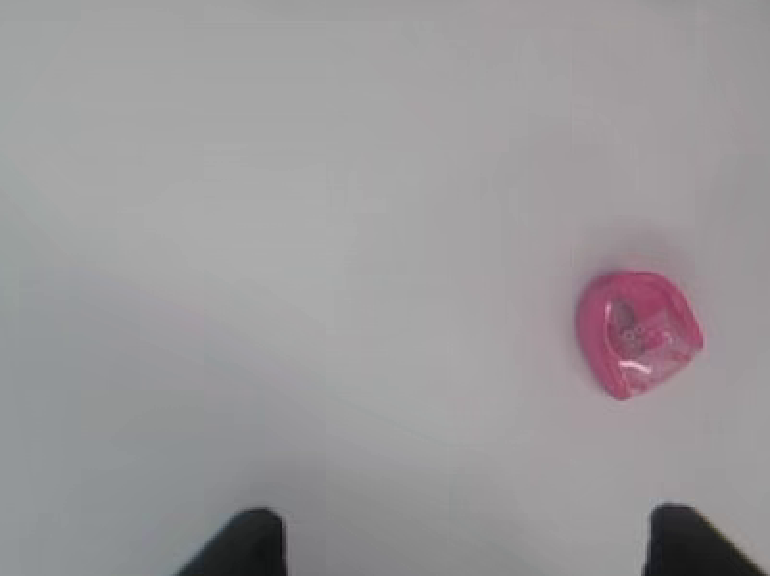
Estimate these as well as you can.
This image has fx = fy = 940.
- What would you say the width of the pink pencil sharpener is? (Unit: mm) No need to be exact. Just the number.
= 38
